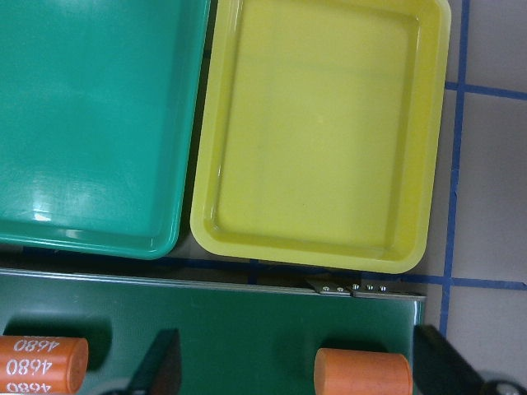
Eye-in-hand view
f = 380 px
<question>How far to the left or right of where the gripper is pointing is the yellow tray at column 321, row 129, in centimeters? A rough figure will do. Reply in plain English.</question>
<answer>Measured left/right from the fingertips, the yellow tray at column 321, row 129 sits 5 cm right.</answer>
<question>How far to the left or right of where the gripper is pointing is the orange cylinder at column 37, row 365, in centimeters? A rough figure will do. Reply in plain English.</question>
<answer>Measured left/right from the fingertips, the orange cylinder at column 37, row 365 sits 21 cm left.</answer>
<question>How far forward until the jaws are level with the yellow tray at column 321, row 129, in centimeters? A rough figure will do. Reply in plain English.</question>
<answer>Along the tool axis, the yellow tray at column 321, row 129 sits beyond the tool tip by 30 cm.</answer>
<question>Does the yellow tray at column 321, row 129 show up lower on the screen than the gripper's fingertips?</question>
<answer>No.</answer>
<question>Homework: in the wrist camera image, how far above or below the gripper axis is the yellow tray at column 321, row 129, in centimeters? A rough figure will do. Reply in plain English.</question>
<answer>In the gripper's frame, the yellow tray at column 321, row 129 sits relative to its pointing line, up or down, at 10 cm up.</answer>
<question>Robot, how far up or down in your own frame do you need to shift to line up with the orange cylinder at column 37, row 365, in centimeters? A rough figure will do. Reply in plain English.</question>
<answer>In the gripper's frame, the orange cylinder at column 37, row 365 sits relative to its pointing line, up or down, at 10 cm down.</answer>
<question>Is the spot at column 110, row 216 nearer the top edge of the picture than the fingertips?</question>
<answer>Yes.</answer>
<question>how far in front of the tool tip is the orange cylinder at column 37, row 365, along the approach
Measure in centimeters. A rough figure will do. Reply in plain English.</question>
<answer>Depth-wise, along the approach, the orange cylinder at column 37, row 365 lies in front of the fingers by 15 cm.</answer>
